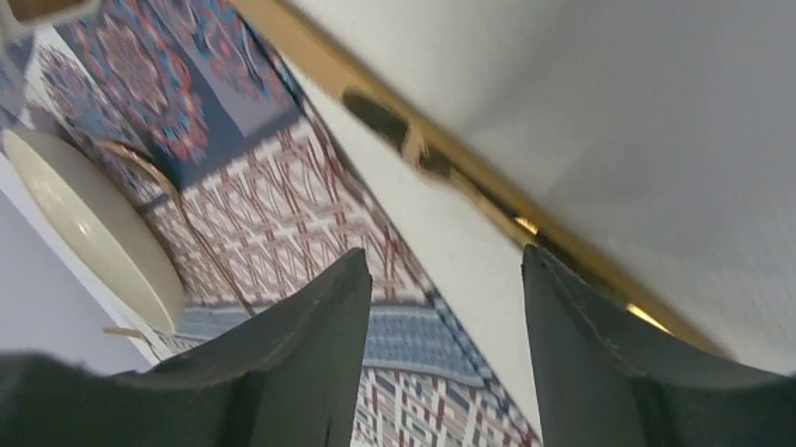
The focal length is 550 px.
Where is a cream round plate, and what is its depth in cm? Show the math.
Position in the image: (79, 200)
Endpoints: (18, 129), (178, 318)
Apparent size = √((178 - 18)² + (318 - 129)²) = 248 px
True size ≈ 17.7 cm
Depth = focal length × true size / apparent size = 550 × 17.7 / 248 = 39.3 cm
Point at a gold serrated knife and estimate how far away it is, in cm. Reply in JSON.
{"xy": [424, 144], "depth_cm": 17.0}
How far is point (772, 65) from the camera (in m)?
0.099
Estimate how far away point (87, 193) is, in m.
0.370
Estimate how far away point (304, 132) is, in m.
0.204
